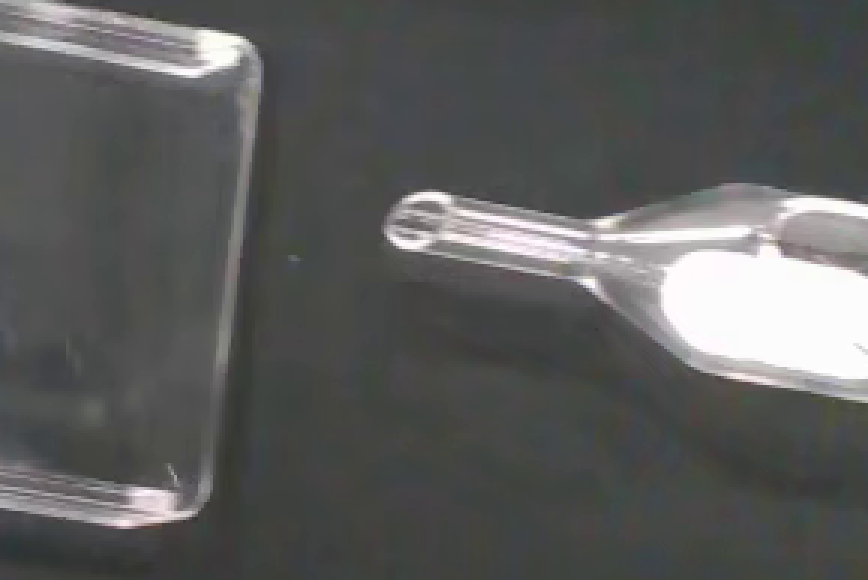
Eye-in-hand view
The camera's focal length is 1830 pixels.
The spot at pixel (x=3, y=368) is 0.0 centimeters above the table.
